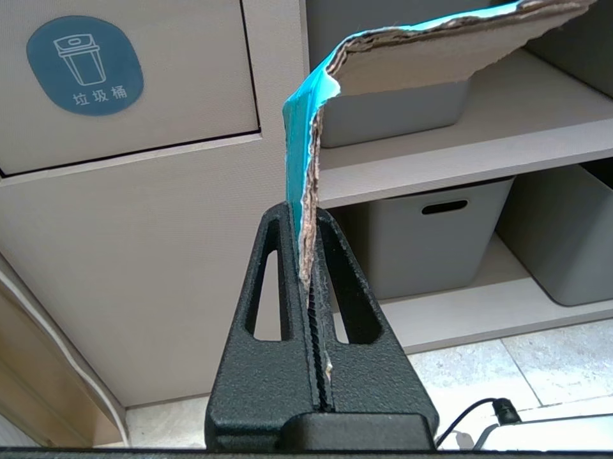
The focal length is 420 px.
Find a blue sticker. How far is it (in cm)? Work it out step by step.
Location: (82, 59)
Edge pixels: (41, 87), (130, 43)
Span in the image = √((130 - 41)² + (87 - 43)²) = 99 px
Real span ≈ 9.7 cm
Distance from the camera = focal length · real span / span in the image = 420 · 9.7 / 99 = 41.2 cm
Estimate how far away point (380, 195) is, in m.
0.55
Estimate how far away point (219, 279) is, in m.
0.59
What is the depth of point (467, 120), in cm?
62.8
